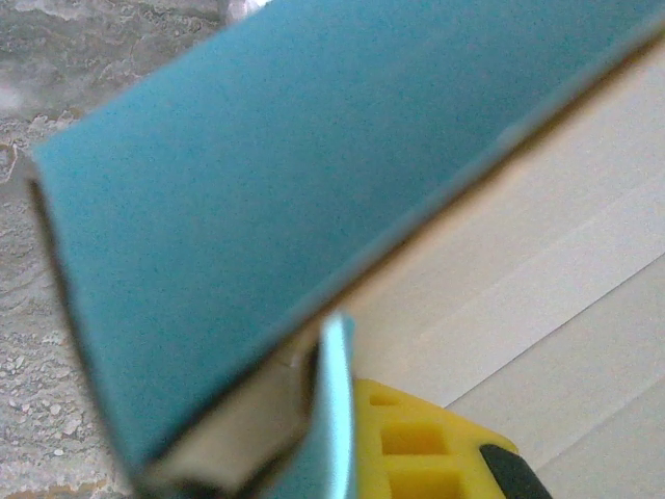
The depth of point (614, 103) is 14.2 centimetres.
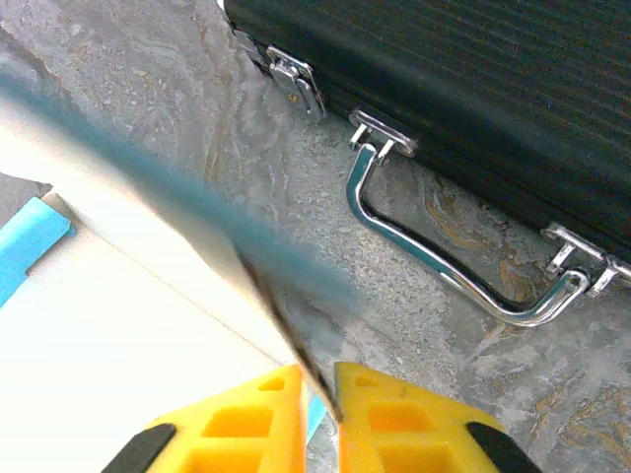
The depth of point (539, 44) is 12.7 centimetres.
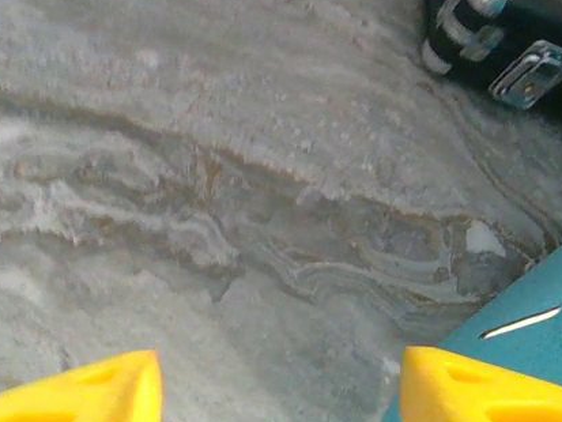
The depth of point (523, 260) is 26.2 centimetres.
